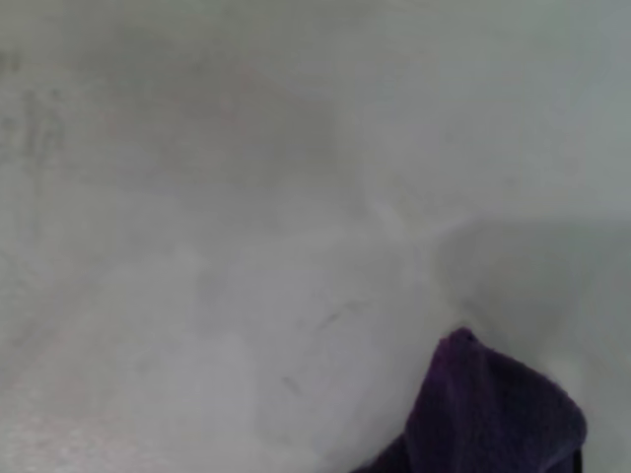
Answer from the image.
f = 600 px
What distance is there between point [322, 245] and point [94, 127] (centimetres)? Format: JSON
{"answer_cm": 10.5}

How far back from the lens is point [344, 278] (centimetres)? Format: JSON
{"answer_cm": 23.8}

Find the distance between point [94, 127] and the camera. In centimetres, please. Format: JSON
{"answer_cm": 24.5}

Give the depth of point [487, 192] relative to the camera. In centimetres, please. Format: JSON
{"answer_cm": 24.8}

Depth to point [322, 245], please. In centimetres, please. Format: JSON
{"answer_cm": 23.9}

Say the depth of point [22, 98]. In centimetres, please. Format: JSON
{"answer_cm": 24.5}

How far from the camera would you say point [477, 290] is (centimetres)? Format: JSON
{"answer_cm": 24.0}

